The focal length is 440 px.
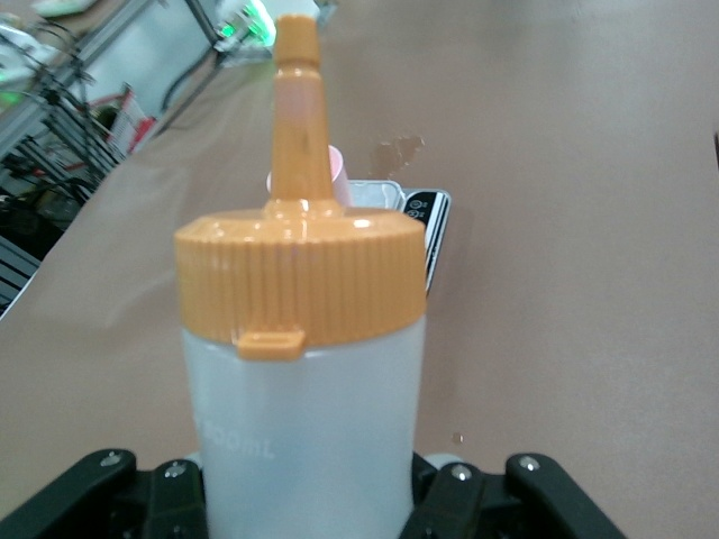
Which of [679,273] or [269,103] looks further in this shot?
[269,103]

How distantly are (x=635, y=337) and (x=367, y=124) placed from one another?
44.2 cm

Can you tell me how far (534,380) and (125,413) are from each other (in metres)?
0.422

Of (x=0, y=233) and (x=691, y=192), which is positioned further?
(x=0, y=233)

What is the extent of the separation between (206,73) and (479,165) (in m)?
0.635

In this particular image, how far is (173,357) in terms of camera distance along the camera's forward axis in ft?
1.622

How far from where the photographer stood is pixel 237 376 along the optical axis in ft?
0.252

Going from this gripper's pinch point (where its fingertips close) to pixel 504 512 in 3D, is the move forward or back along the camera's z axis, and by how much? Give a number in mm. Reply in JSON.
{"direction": "back", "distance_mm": 67}

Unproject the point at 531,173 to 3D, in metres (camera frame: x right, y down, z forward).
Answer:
(0.192, -0.111, 0.491)

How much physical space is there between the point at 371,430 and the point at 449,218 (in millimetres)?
427

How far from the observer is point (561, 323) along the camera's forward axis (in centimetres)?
38.6

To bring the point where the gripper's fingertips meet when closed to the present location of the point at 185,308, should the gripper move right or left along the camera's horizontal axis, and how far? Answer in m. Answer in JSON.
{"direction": "left", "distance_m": 0.023}

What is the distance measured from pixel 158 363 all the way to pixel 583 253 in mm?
470

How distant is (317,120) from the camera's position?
0.088 metres

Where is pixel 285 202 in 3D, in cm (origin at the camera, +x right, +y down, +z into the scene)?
(-1.5, -1.4, 8.6)

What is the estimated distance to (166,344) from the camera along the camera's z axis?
50.8 cm

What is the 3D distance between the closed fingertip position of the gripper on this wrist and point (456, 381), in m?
0.243

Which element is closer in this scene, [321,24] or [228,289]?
[228,289]

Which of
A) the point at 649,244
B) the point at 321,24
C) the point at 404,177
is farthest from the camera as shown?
the point at 321,24

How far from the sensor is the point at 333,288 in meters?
0.073

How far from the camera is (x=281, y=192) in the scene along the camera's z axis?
0.088 metres

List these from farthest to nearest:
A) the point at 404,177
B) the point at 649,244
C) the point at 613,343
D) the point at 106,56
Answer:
the point at 106,56
the point at 404,177
the point at 649,244
the point at 613,343

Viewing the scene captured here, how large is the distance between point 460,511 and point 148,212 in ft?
2.252

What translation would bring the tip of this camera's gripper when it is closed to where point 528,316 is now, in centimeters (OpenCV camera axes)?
(16.4, -1.9, 23.5)

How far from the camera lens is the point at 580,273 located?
407mm

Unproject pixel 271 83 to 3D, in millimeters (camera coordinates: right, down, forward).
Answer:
(-164, -339, 780)

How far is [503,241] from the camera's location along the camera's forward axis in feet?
1.479
